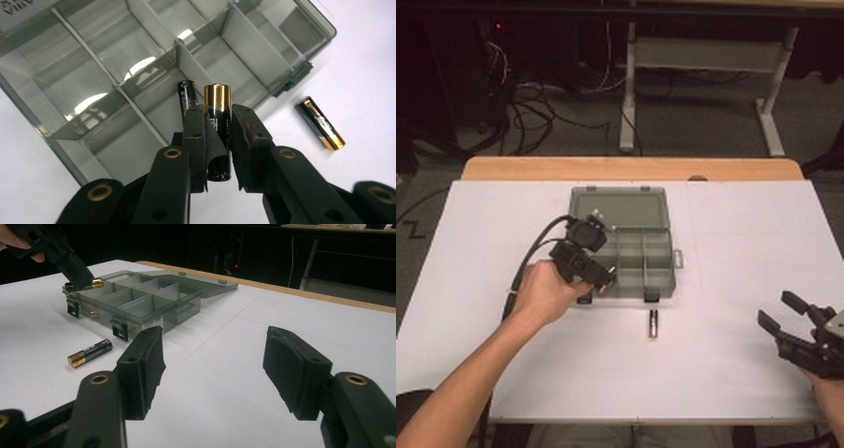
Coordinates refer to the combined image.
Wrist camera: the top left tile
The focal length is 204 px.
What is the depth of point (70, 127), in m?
0.123
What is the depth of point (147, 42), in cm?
17.0
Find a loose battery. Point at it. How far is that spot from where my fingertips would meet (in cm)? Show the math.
Where the fingertips would meet: pixel (215, 125), depth ≈ 11.4 cm
Loose battery: pixel (321, 123), depth ≈ 16.4 cm
Forward = object depth - fingertip depth = 16.4 - 11.4 = 5.0 cm
Right of the fingertips ≈ 9.1 cm
Down from the fingertips ≈ 0.2 cm
Total distance = √(forward² + right² + down²) = √(5.0² + 9.1² + 0.2²) = 10.4 cm
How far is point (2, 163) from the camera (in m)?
0.143
